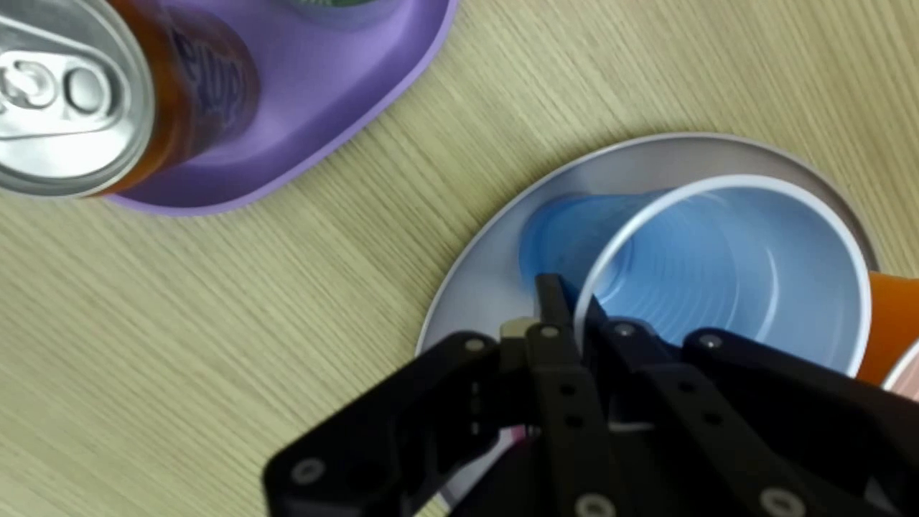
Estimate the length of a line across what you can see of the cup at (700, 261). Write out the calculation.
Physical size ~ 13.1 cm
Endpoints: (522, 237), (869, 284)
Size in pixels = sqrt((869 - 522)**2 + (284 - 237)**2) = 350 px
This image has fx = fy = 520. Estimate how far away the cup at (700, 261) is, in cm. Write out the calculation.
Depth = focal length * physical size / size in pixels = 520 * 13.1 / 350 = 19.5 cm
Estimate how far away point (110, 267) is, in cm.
23.9
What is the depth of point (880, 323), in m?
0.177
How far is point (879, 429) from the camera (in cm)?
9.1
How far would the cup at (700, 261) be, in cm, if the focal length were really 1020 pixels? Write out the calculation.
Depth = focal length * physical size / size in pixels = 1020 * 13.1 / 350 = 38.2 cm
